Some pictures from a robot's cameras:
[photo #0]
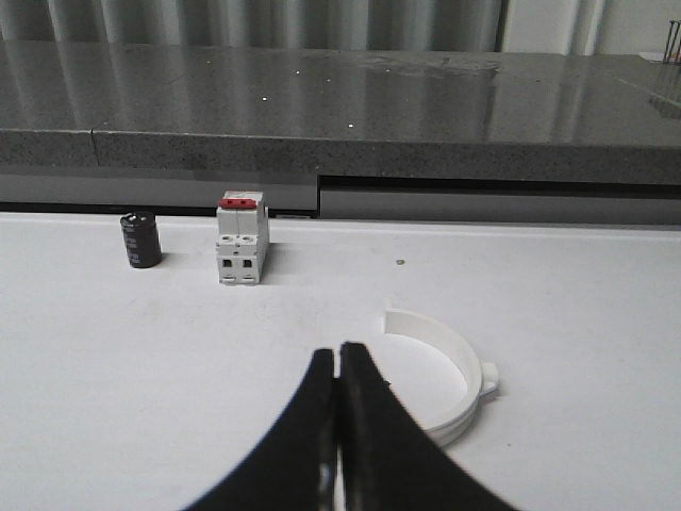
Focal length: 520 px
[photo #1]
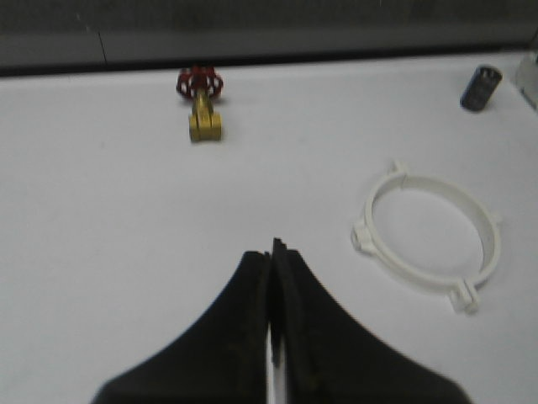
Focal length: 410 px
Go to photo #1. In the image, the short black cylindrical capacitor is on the right.
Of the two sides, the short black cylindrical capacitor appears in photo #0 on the left.
